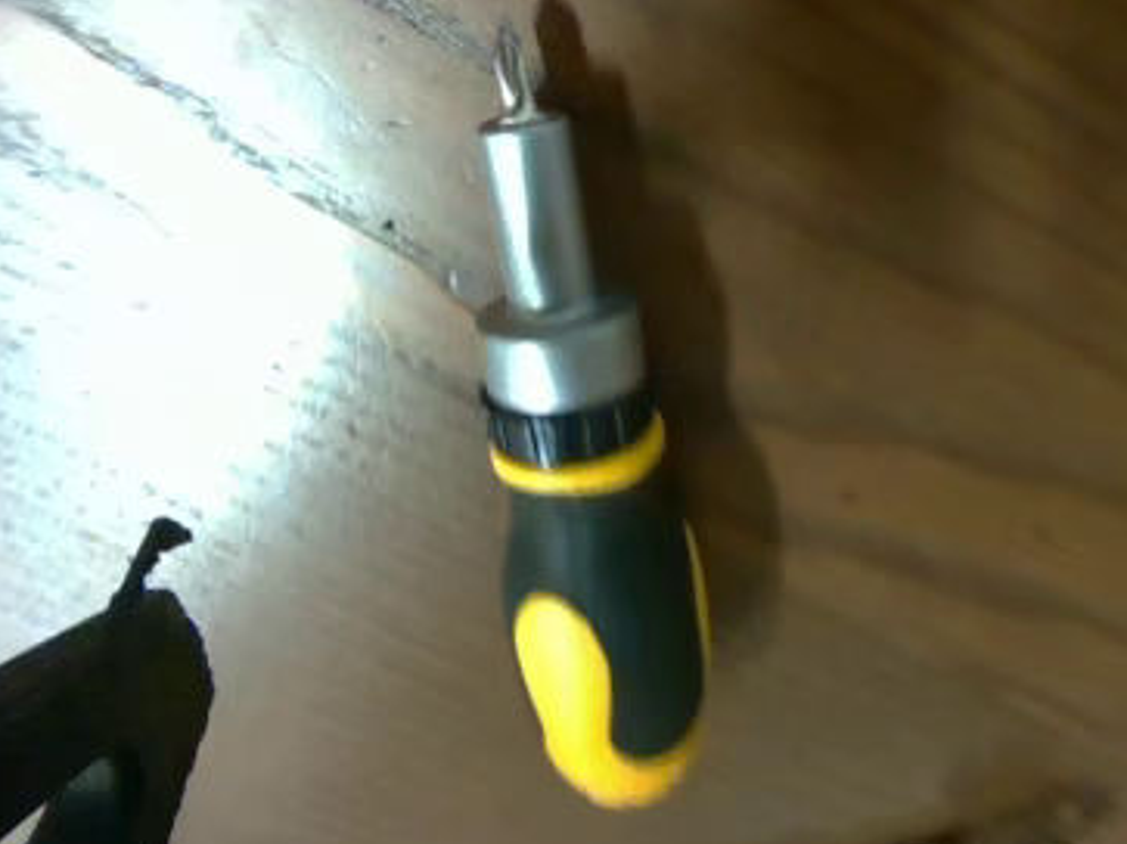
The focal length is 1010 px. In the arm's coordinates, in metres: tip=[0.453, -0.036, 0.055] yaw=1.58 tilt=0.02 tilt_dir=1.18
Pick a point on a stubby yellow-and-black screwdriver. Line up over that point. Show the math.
Stubby yellow-and-black screwdriver: pixel (606, 591)
Spot straight below the gripper: (670, 385)
Offset right in the picture ≈ -0.008 m
Offset up in the picture ≈ -0.024 m
Picture right, in the arm's axes = (cos(yaw), sin(yaw)) = (cos(1.58), sin(1.58)) = (-0.009, 1.000)
Picture up, in the arm's axes = (-sin(yaw), cos(yaw)) = (-1.000, -0.009)
Move = offset right × picture right + offset up × picture up = -0.008 × (-0.009, 1.000) + (-0.024) × (-1.000, -0.009) = (0.024, -0.008) m
New position = tip + move = (0.453, -0.036) + (0.024, -0.008) = (0.477, -0.044) m
Length of the move = √(0.024² + (-0.008)²) = 0.025 m
Lined up already (within 0.02 m)? 0.025 ≥ 0.02, so no
